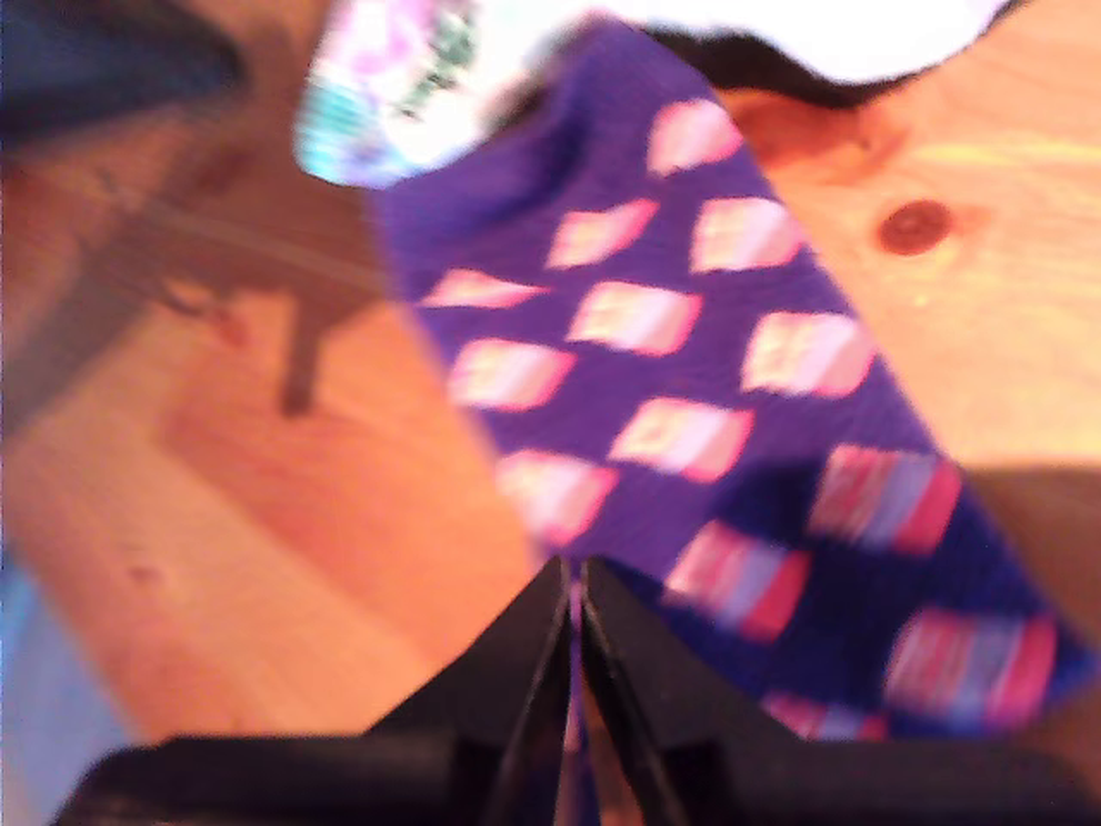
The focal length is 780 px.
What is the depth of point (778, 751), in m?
0.056
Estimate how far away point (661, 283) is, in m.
0.164
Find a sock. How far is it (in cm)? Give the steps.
Pixel: (697, 417)
Edge pixels: (545, 552), (867, 334)
Apparent size = √((867 − 545)² + (552 − 334)²) = 389 px
Real size ≈ 7.1 cm
Distance = focal length × real size / apparent size = 780 × 7.1 / 389 = 14.2 cm
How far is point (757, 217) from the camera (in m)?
0.157
